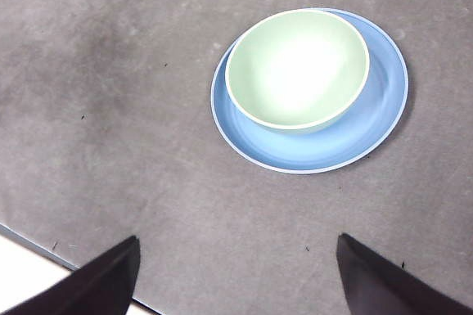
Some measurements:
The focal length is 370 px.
Question: What would it take, sideways and vertically, for the arm to point at the green bowl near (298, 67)?
A) left: 6.8 centimetres, up: 1.6 centimetres
B) right: 6.8 centimetres, up: 1.6 centimetres
Answer: B

Question: Does the end effector need a leftward or rightward shift to align with the blue plate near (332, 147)?
A) left
B) right
Answer: B

Question: Let me know the depth of the green bowl.
A) 42.2 centimetres
B) 22.8 centimetres
Answer: A

Question: How much reach is still needed along the approach axis to get level with the blue plate?
A) 13.2 centimetres
B) 24.6 centimetres
Answer: B

